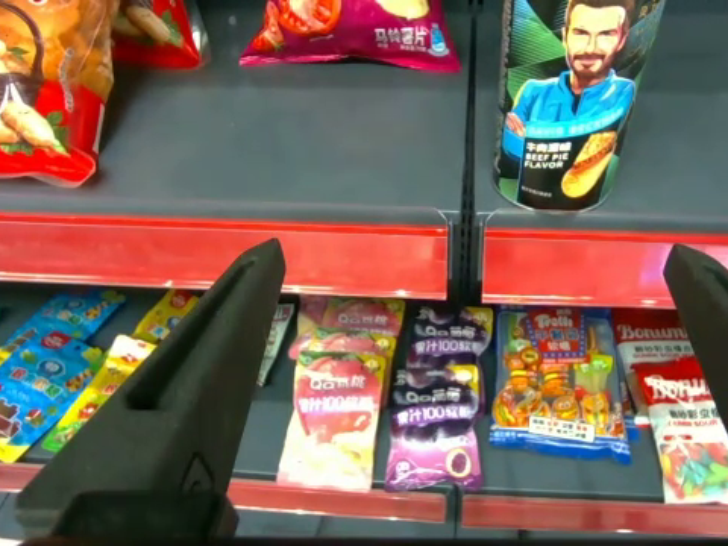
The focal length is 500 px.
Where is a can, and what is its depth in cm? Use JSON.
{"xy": [578, 43], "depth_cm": 19.1}
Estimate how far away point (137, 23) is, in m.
0.368
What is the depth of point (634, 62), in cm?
19.9
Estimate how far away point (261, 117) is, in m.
0.329
